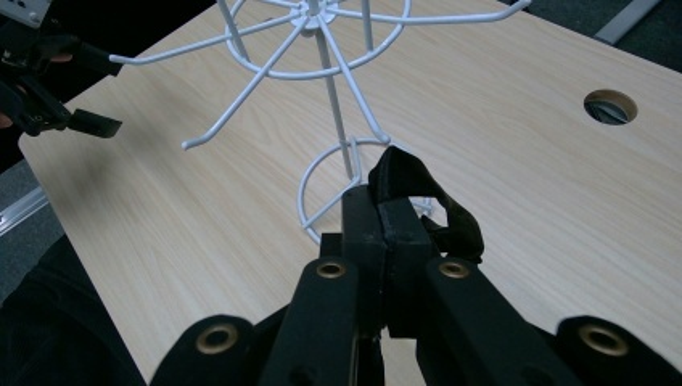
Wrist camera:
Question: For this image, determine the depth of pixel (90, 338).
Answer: 34.8 cm

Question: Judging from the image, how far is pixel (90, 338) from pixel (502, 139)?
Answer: 46.7 cm

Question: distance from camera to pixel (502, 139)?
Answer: 36.6 cm

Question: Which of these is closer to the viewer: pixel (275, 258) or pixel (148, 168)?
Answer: pixel (275, 258)

